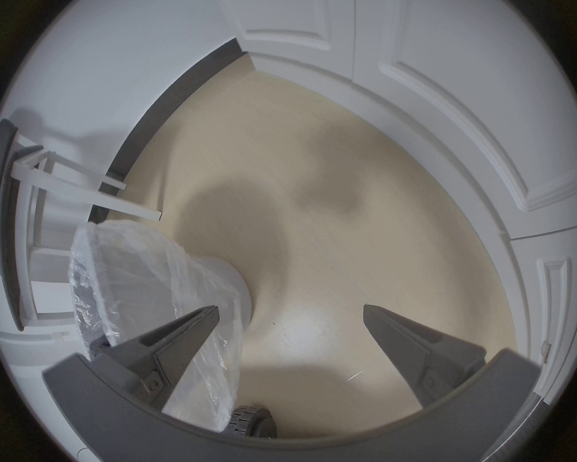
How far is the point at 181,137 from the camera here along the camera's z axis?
40.1cm

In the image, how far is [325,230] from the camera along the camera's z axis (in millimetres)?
270

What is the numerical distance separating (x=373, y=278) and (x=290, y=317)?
16.3 cm

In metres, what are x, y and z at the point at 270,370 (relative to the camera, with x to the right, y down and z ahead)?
(-0.034, 0.279, 0.248)

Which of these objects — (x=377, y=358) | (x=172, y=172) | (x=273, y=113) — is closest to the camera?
(x=377, y=358)

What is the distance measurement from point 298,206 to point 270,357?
0.303 metres

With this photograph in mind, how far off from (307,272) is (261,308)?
0.378ft

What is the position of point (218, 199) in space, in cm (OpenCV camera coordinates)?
(-15.8, -7.4, 33.0)

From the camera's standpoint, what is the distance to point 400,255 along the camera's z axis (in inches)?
9.17

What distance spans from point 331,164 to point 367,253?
0.589ft

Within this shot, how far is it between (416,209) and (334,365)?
32.7 centimetres

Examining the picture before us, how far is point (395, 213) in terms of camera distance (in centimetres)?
24.5

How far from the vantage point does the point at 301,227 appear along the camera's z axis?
0.281m

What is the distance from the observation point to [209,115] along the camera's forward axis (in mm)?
387

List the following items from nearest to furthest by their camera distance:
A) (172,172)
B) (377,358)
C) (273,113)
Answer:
(377,358), (273,113), (172,172)

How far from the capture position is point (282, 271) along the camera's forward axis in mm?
279

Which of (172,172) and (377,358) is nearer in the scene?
(377,358)

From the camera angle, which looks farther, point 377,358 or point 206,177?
point 206,177

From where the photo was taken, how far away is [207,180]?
1.132 feet

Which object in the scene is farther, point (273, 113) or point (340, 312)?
point (273, 113)

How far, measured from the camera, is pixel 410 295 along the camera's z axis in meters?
0.217

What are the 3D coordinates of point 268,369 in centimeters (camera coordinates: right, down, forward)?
(-3.8, 27.7, 24.9)

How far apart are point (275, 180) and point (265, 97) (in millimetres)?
276
